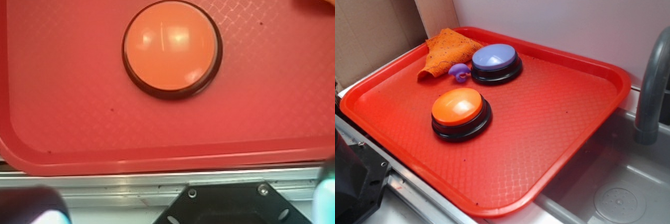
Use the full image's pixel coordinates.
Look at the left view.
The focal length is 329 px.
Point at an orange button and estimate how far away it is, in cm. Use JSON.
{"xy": [173, 48], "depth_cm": 27.0}
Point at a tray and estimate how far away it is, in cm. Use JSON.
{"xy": [26, 106], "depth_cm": 29.5}
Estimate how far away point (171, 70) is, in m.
0.271
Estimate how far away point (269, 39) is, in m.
0.303
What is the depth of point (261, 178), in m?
0.290
